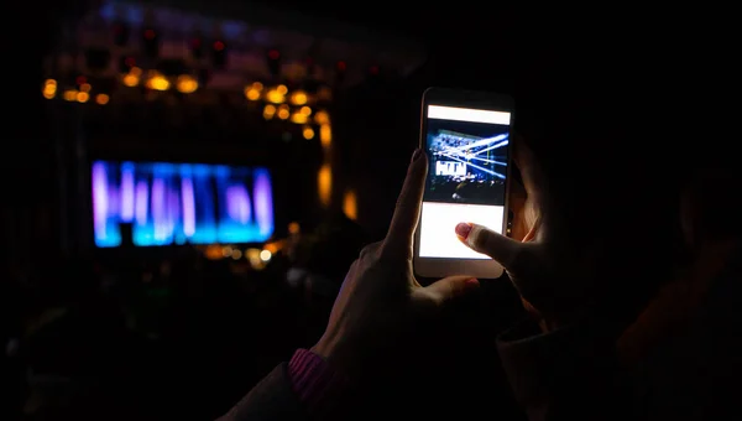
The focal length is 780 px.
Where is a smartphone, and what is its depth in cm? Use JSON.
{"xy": [463, 180], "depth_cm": 60.9}
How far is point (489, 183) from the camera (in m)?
0.611
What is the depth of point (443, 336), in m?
0.613
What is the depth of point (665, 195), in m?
0.653
